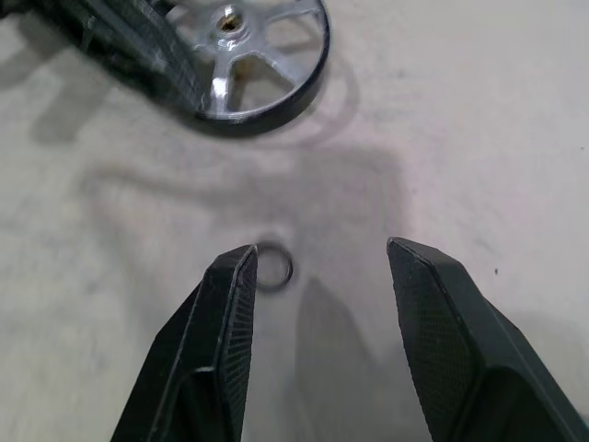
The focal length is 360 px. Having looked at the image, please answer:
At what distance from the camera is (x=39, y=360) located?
11.5 centimetres

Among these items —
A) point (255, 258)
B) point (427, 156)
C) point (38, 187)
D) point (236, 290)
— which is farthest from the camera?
point (427, 156)

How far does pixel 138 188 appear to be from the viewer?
0.144 metres

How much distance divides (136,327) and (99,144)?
0.077 metres

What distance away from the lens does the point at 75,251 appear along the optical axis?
13.0cm

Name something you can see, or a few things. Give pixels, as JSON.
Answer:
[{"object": "small ring", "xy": [272, 269]}]

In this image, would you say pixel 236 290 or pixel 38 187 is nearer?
pixel 236 290

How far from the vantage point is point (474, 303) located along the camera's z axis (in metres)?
0.068

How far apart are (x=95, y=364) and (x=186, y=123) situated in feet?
0.326

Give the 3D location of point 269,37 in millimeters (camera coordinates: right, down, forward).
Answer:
(-9, -84, 164)

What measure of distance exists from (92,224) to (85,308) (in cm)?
3.1

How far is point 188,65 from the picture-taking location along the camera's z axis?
136 mm

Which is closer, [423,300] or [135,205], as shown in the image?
[423,300]

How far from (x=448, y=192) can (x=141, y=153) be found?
13.5 centimetres

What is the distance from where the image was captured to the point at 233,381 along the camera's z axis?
0.225 feet

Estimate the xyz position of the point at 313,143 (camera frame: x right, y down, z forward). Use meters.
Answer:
(0.011, -0.035, 0.165)

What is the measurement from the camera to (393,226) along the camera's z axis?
0.505 feet

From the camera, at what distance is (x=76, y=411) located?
0.111 m
